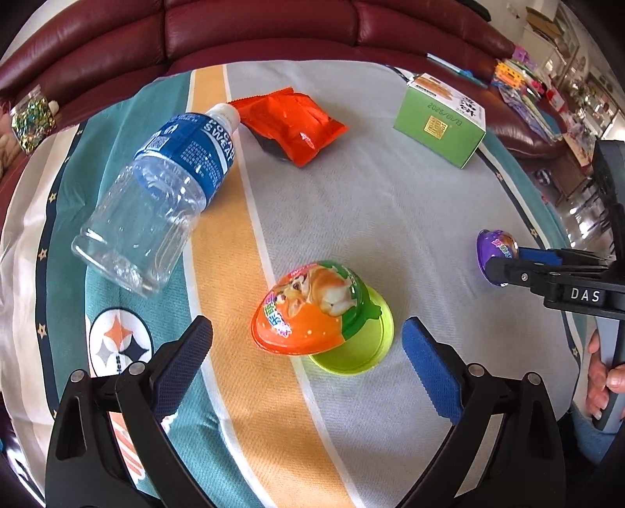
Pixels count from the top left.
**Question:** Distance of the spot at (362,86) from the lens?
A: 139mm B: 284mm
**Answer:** B

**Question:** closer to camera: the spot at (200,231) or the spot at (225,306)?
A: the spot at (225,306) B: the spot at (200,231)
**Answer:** A

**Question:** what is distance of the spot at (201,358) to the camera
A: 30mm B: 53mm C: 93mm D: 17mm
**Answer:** C

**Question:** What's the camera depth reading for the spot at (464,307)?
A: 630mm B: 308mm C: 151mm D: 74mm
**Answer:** C

